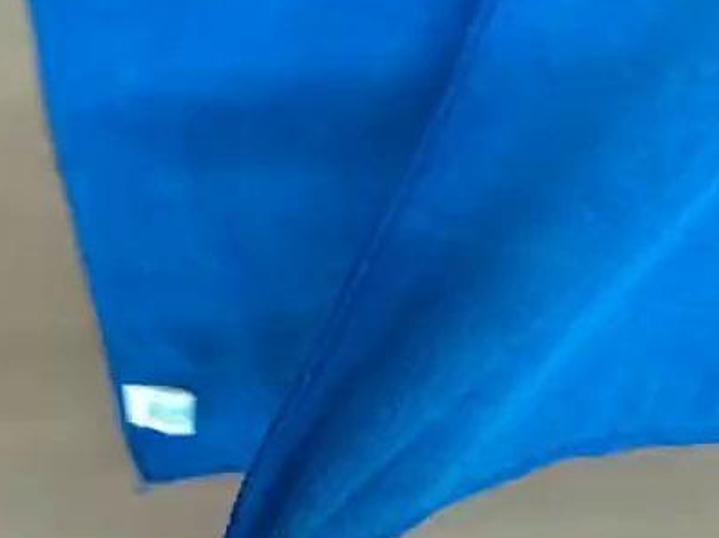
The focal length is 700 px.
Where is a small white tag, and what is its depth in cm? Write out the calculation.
Position in the image: (167, 410)
Edges: (124, 408), (194, 413)
Apparent span = sqrt((194 - 124)^2 + (413 - 408)^2) = 70 px
Actual span ≈ 3.5 cm
Distance = focal length * actual span / apparent span = 700 * 3.5 / 70 = 35.0 cm
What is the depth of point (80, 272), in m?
0.32
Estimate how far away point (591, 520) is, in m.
0.38
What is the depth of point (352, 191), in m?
0.29
